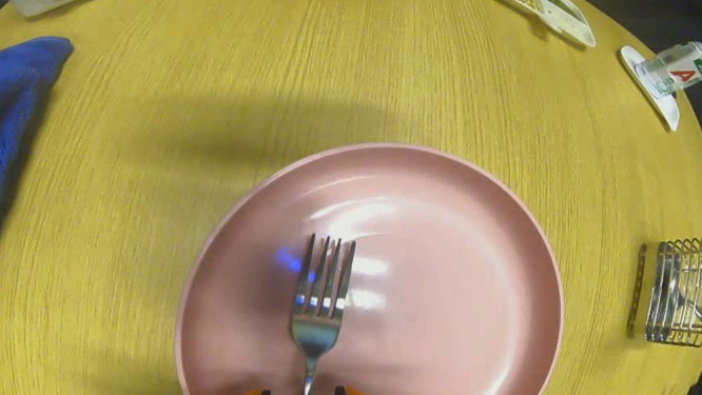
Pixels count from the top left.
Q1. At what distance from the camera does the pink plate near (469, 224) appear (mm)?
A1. 184 millimeters

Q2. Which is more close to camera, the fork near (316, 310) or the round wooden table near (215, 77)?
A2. the fork

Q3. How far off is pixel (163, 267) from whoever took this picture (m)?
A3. 0.159 meters

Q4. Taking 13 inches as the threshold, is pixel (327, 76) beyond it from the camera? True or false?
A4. false

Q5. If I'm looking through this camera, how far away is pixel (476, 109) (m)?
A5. 0.229 meters

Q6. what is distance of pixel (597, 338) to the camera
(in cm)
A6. 20.4 centimeters

